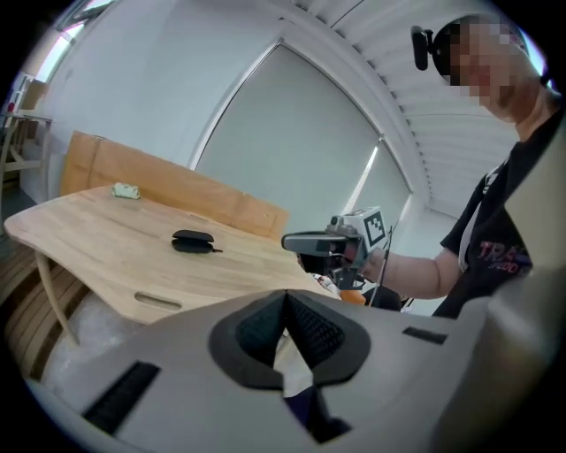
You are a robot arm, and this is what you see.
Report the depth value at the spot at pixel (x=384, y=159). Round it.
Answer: The spot at pixel (x=384, y=159) sits about 1.60 metres away.
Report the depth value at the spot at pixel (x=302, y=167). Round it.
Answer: The spot at pixel (x=302, y=167) sits about 1.24 metres away.
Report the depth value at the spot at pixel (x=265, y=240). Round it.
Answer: The spot at pixel (x=265, y=240) sits about 1.00 metres away.
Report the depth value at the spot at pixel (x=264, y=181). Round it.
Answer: The spot at pixel (x=264, y=181) sits about 1.16 metres away.
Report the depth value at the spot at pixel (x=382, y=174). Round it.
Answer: The spot at pixel (x=382, y=174) sits about 1.69 metres away.
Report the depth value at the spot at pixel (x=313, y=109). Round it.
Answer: The spot at pixel (x=313, y=109) sits about 1.06 metres away.
